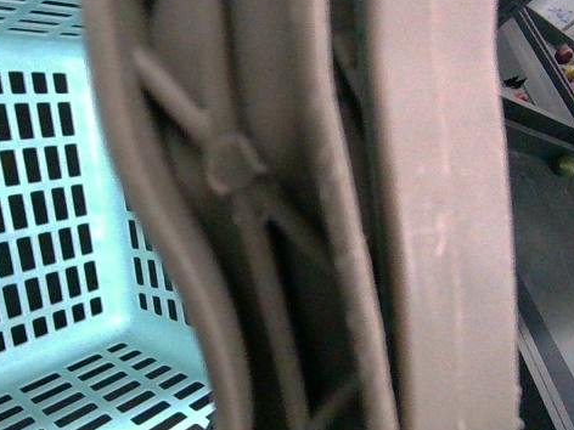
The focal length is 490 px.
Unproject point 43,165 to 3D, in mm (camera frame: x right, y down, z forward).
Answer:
(-150, -30, 296)

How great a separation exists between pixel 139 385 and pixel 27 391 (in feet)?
0.216

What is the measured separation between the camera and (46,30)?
10.51 inches

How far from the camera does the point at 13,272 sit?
0.287 m

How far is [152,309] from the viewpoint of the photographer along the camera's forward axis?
0.329 metres

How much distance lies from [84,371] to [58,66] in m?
0.190

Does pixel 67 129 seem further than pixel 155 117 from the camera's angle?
Yes

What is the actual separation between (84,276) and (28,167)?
80 millimetres

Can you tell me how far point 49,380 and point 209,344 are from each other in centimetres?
26.7

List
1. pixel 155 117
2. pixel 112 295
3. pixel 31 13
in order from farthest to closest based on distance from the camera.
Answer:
pixel 112 295
pixel 31 13
pixel 155 117

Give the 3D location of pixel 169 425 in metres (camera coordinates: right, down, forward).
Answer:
(-0.062, 0.112, 0.252)

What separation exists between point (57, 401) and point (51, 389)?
14mm

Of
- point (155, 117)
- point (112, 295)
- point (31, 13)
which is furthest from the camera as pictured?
point (112, 295)

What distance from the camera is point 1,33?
0.846 feet

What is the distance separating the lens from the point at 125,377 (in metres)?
0.292

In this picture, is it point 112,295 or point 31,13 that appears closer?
point 31,13

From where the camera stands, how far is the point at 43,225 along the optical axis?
298mm

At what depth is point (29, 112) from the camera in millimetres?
285

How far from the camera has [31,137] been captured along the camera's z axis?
0.288m

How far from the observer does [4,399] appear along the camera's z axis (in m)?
0.273

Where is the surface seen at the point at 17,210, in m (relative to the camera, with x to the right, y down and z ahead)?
(-0.161, -0.003, 0.285)

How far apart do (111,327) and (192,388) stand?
89mm
